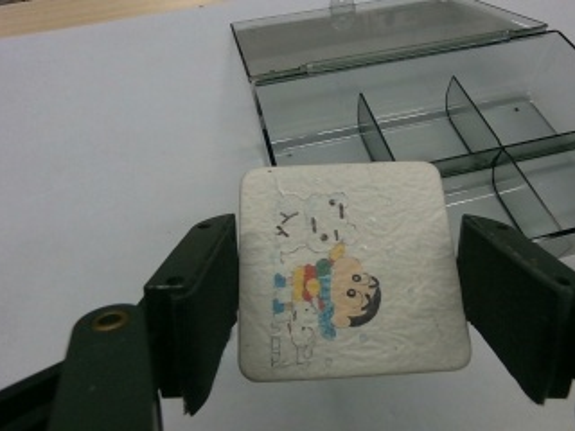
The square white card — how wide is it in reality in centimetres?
I'd put it at 4.9 cm.
